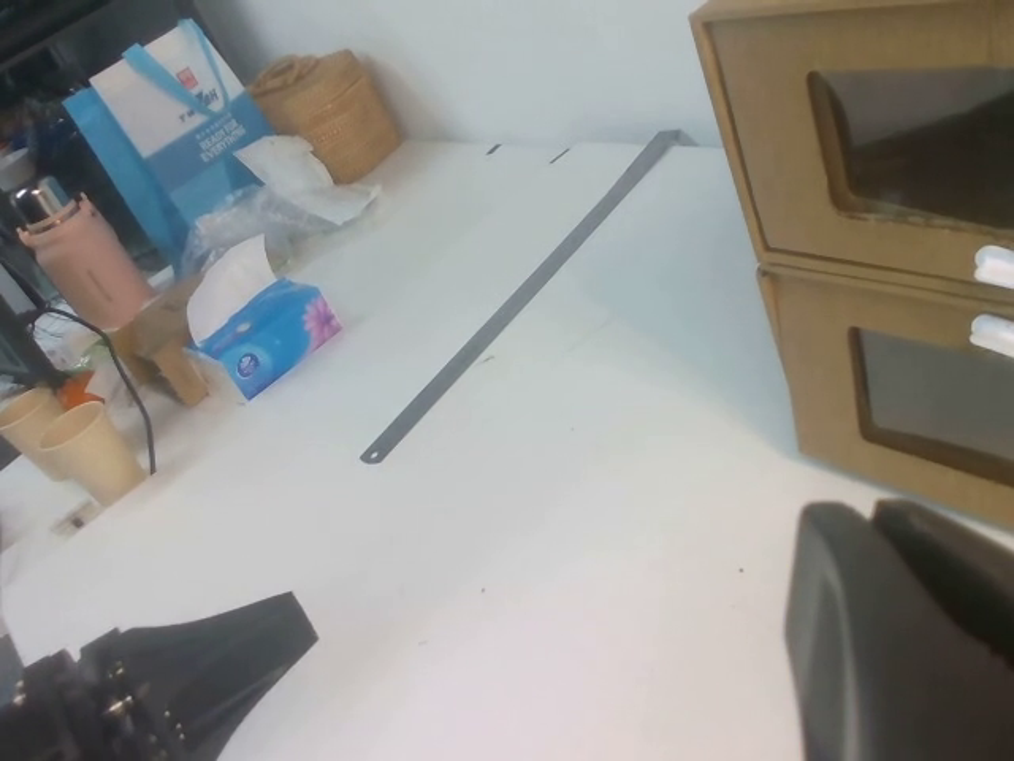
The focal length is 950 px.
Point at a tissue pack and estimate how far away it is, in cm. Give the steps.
Position in the image: (287, 321)
Opposite edges: (224, 370), (320, 295)
Size in pixels = sqrt((320 - 224)^2 + (370 - 295)^2) = 122 px
Actual size ≈ 12.9 cm
Distance from the camera = focal length * actual size / size in pixels = 950 * 12.9 / 122 = 100.5 cm
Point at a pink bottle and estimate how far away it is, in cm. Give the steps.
Position in the image: (83, 254)
Opposite edges: (48, 274), (111, 228)
Size in pixels = sqrt((111 - 48)^2 + (274 - 228)^2) = 78 px
Actual size ≈ 10.3 cm
Distance from the camera = focal length * actual size / size in pixels = 950 * 10.3 / 78 = 125.4 cm
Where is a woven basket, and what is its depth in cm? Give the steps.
Position in the image: (325, 102)
Opposite edges: (290, 56), (368, 172)
Size in pixels = sqrt((368 - 290)^2 + (172 - 56)^2) = 140 px
Actual size ≈ 22.5 cm
Distance from the camera = focal length * actual size / size in pixels = 950 * 22.5 / 140 = 152.7 cm
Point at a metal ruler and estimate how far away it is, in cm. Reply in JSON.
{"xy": [663, 141], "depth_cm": 108.3}
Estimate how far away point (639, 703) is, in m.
0.52
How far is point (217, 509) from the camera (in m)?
0.86
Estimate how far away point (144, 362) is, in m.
1.12
